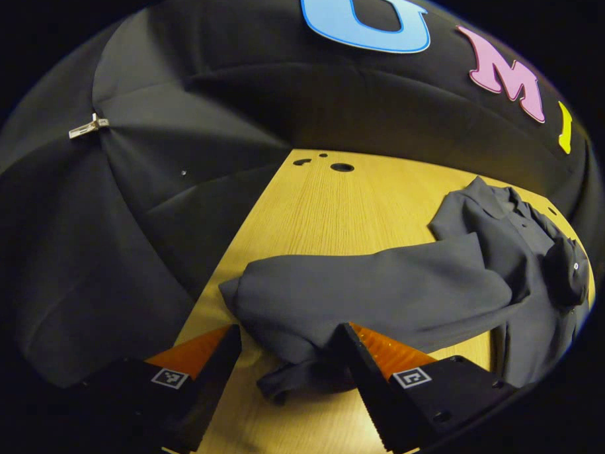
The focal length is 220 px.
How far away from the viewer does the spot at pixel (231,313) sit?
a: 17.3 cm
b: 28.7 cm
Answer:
a
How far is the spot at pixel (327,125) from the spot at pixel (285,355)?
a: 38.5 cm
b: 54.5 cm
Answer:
b
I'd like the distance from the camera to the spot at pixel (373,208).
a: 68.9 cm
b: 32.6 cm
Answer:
b
